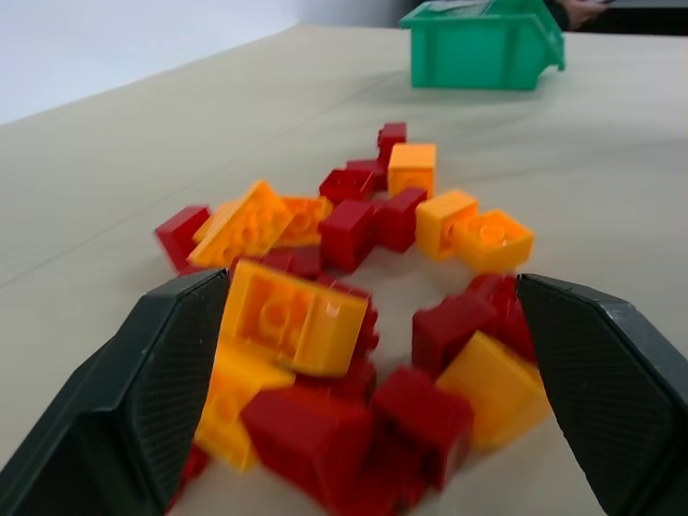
The estimated depth of the spot at x=255, y=317 from the camera is one hundred sixty-seven millimetres.
Measured from the camera, the yellow brick located at x=296, y=316 is one hundred fifty-nine millimetres away.
Between the spot at x=328, y=274 and the spot at x=404, y=378, the one that lies farther from the camera is the spot at x=328, y=274.
The spot at x=344, y=275 sits two hundred thirty-four millimetres from the camera.
The estimated depth of the spot at x=459, y=431 from the camera is one hundred twenty-seven millimetres.
